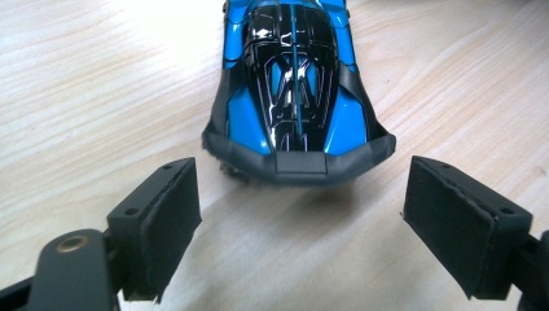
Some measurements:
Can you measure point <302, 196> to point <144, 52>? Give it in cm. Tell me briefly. Looks like 11.9 centimetres.
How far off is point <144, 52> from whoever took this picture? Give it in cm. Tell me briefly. Maybe 15.7 centimetres.
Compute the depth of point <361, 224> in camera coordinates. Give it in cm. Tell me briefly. Looks like 12.0 centimetres.
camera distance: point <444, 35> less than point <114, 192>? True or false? False
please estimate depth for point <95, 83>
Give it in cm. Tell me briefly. 14.5 centimetres from the camera.
